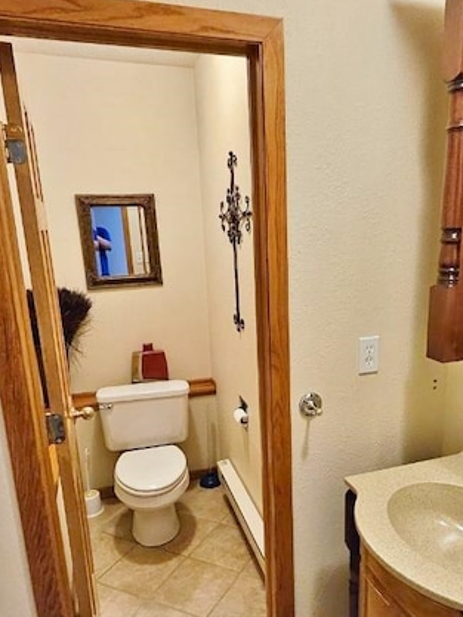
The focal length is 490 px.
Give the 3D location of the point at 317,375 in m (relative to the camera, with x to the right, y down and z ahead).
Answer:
(0.27, 0.21, 1.44)

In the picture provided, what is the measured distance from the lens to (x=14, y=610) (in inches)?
52.2

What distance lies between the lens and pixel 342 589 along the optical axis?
157 centimetres

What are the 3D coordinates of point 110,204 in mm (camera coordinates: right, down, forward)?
(-649, -556, 2983)

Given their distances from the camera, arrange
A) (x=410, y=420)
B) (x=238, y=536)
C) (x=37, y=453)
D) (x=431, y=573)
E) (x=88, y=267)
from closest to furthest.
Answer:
(x=431, y=573)
(x=37, y=453)
(x=410, y=420)
(x=238, y=536)
(x=88, y=267)

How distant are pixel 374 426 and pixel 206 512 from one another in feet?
5.36

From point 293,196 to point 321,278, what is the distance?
0.24m

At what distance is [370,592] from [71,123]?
2690mm

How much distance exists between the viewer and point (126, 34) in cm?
125

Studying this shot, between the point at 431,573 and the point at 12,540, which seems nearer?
the point at 431,573

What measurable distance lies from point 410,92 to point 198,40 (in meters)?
0.59

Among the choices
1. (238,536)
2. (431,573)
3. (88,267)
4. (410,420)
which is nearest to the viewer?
(431,573)

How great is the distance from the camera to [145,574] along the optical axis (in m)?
2.31

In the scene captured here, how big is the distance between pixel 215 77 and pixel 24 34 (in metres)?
1.41

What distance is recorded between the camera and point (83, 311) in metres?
2.94

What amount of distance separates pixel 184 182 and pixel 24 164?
68.4 inches

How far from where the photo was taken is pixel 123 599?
7.07ft

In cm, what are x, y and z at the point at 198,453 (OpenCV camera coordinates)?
(-19, 95, 315)

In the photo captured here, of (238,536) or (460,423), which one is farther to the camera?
(238,536)

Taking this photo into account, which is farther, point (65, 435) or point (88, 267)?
point (88, 267)

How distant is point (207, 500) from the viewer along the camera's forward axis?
9.59ft

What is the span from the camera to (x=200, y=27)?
4.09 feet

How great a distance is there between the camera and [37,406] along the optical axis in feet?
4.23
